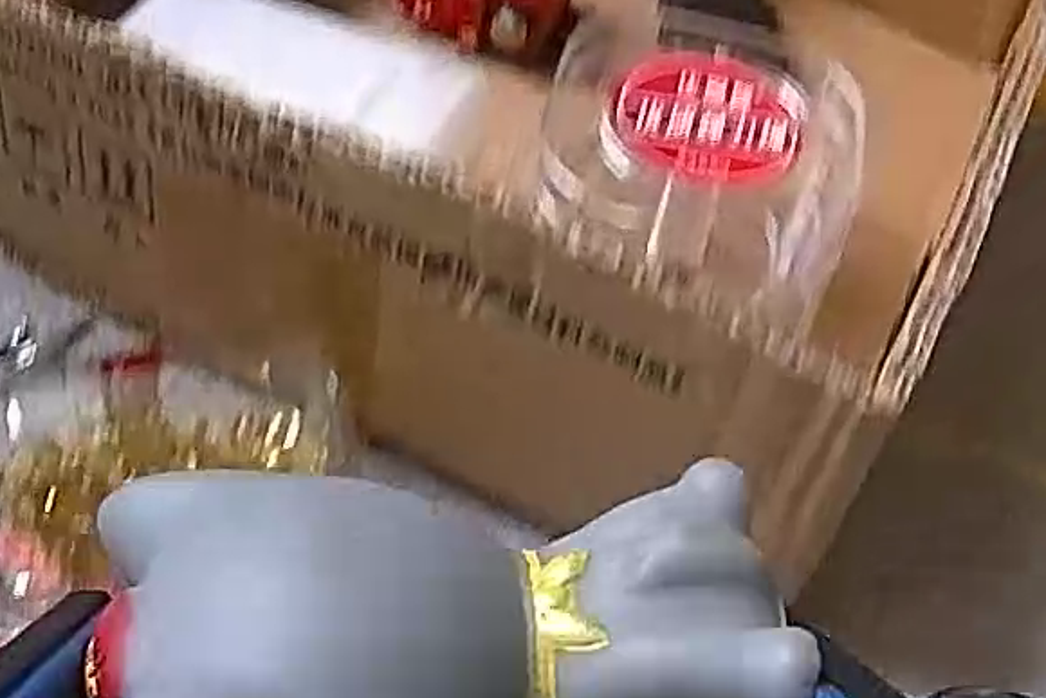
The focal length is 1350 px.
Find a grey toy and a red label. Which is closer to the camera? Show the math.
Grey toy: pixel (357, 684), depth ≈ 11.1 cm
Red label: pixel (698, 114), depth ≈ 29.9 cm
Comparison: 11.1 < 29.9
Answer: grey toy
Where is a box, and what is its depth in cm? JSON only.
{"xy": [558, 383], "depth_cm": 25.1}
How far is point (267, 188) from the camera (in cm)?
25.9
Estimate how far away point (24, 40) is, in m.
0.271
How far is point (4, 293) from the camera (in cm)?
31.7
